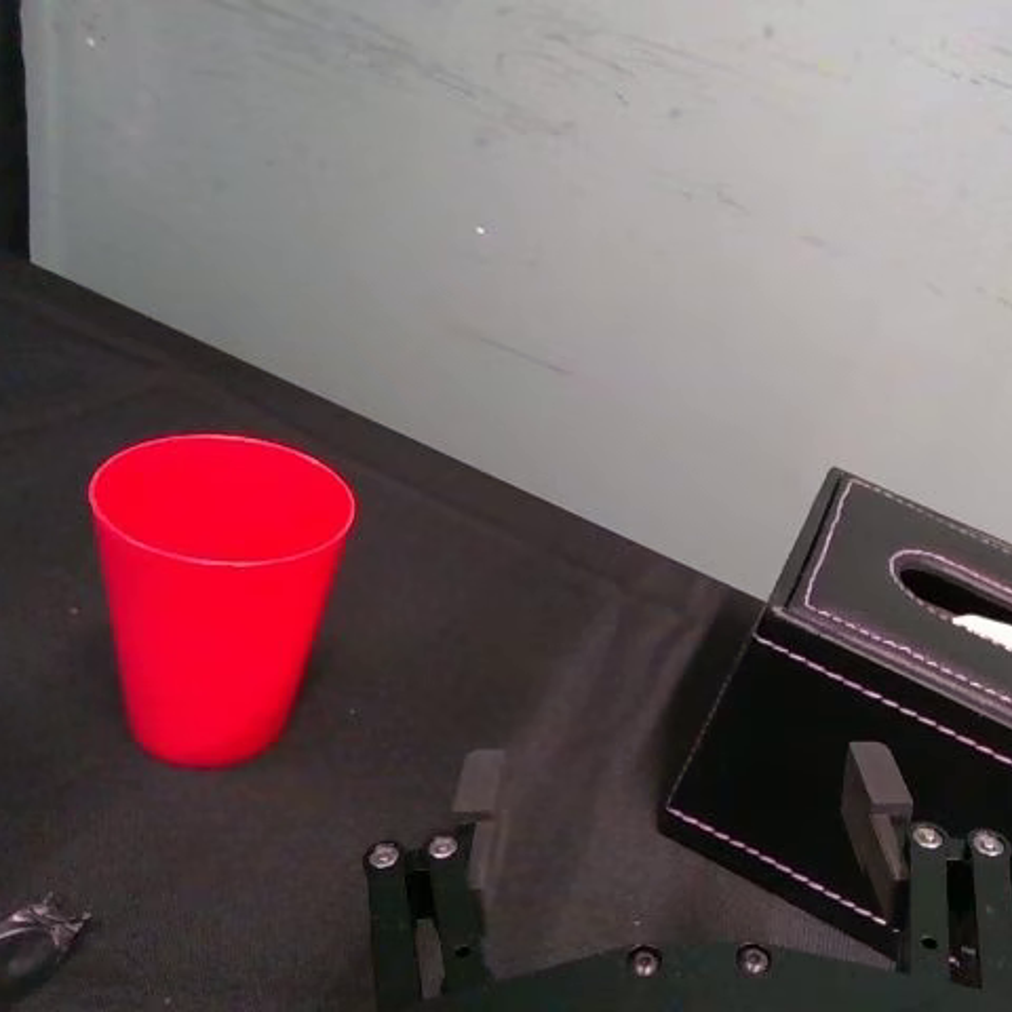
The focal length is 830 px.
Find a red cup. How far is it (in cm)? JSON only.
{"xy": [220, 597], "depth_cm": 20.1}
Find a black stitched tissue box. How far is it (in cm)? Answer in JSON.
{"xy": [998, 749], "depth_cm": 21.7}
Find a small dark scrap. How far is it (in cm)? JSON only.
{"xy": [26, 926], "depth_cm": 18.9}
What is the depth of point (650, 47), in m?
0.597
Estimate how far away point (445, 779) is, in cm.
26.5
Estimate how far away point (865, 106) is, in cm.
57.0
